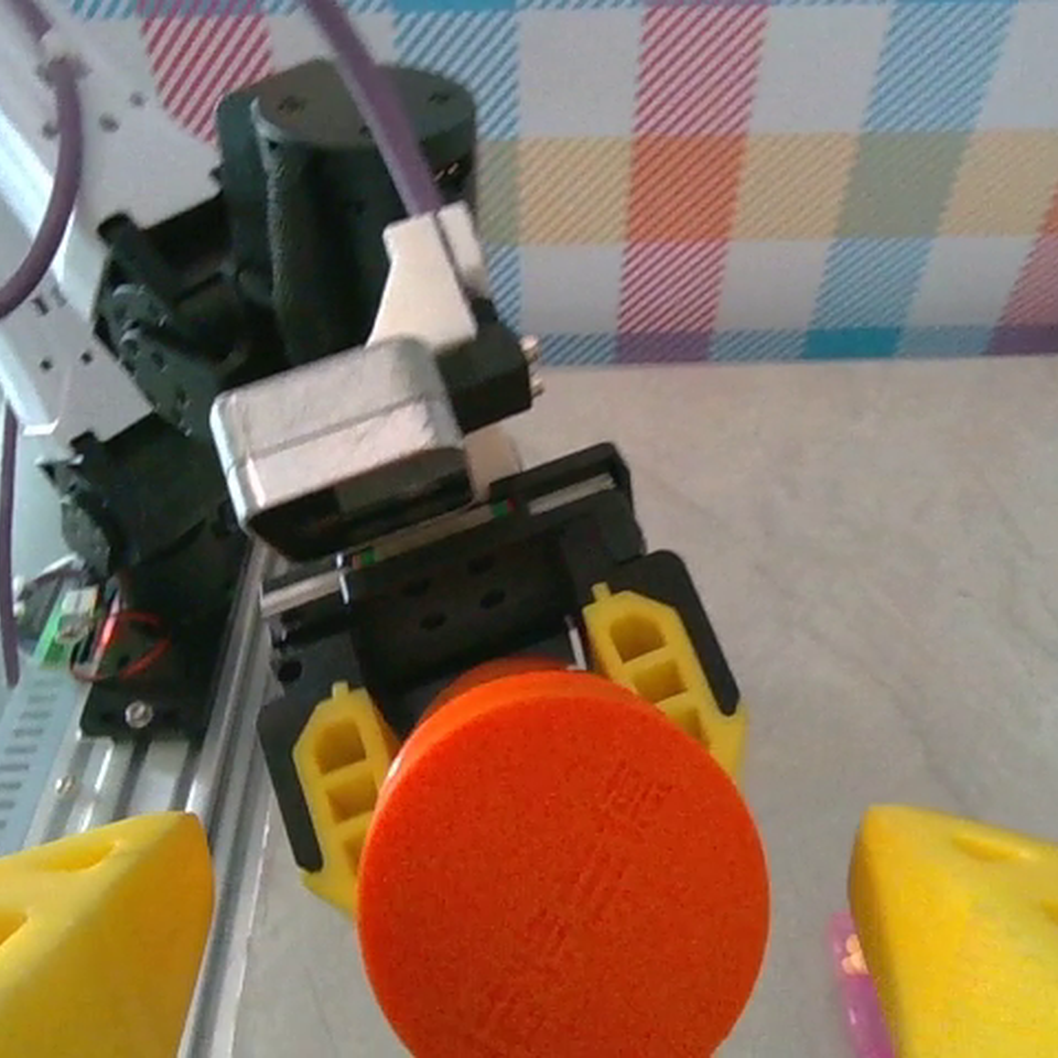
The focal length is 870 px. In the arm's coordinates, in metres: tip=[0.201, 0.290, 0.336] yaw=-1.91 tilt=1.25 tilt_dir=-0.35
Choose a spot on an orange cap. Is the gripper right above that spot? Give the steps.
Orange cap: pixel (565, 882)
Spot straight below the gripper: (527, 865)
Gap right in the image ≈ 0.004 m
Gap up in the image ≈ -0.001 m
Image right, in the arm's axes = (cos(yaw), sin(yaw)) = (cos(-1.91), sin(-1.91)) = (-0.333, -0.943)
Image up, in the arm's axes = (-sin(yaw), cos(yaw)) = (0.943, -0.333)
Move = gap right × image right + gap up × image up = 0.004 × (-0.333, -0.943) + (-0.001) × (0.943, -0.333) = (-0.002, -0.003) m
Target = tip + move = (0.201, 0.290) + (-0.002, -0.003) = (0.199, 0.287) m
Length of the move = √((-0.002)² + (-0.003)²) = 0.004 m
Lined up (within 0.02 m)? 0.004 < 0.02, so yes
